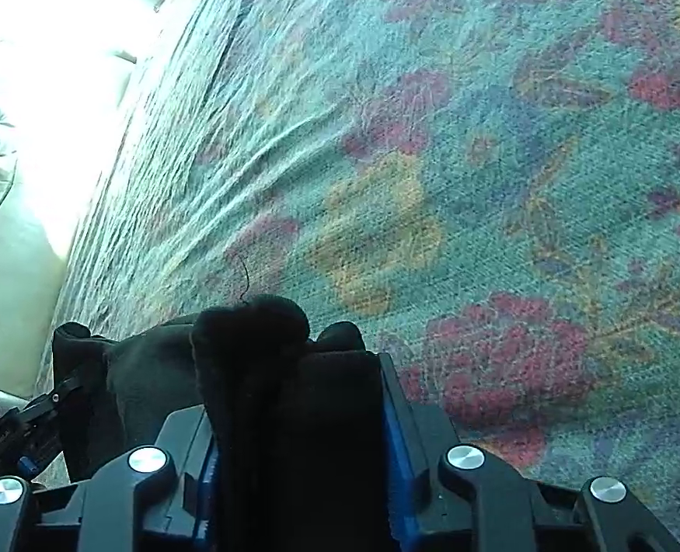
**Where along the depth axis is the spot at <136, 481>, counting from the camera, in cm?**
7.0 cm.

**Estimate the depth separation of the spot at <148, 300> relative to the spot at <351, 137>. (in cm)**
24.5 cm.

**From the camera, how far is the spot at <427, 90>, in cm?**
22.2 cm.

